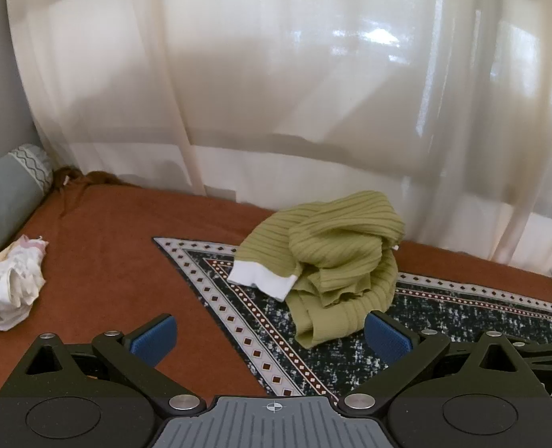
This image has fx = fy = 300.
closer to viewer pixel (208, 242) vs pixel (131, 312) = pixel (131, 312)
pixel (430, 68) observed depth = 33.1 centimetres
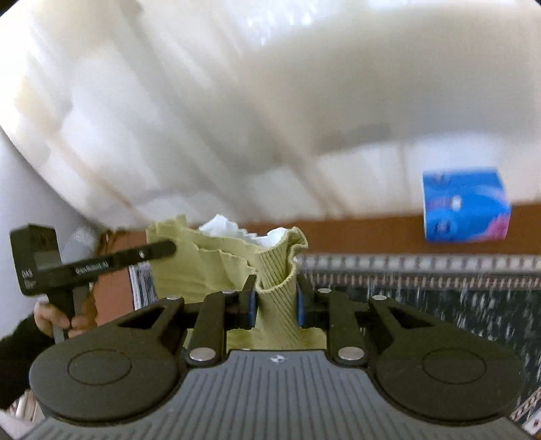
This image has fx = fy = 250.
closer to viewer pixel (110, 403) vs pixel (447, 289) = pixel (110, 403)
pixel (401, 262) observed depth = 31.0 centimetres
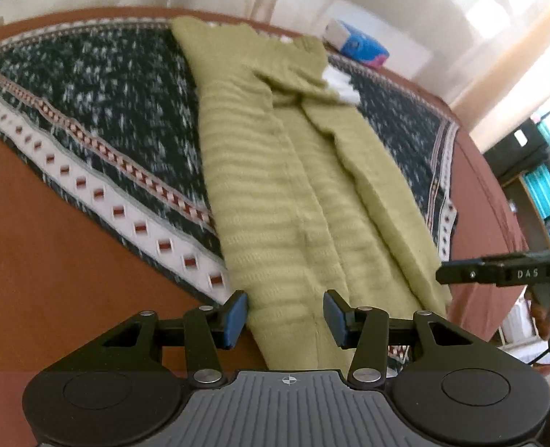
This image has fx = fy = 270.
closer to viewer pixel (433, 157) vs pixel (130, 277) = pixel (130, 277)
pixel (321, 1) observed depth = 43.2 centimetres
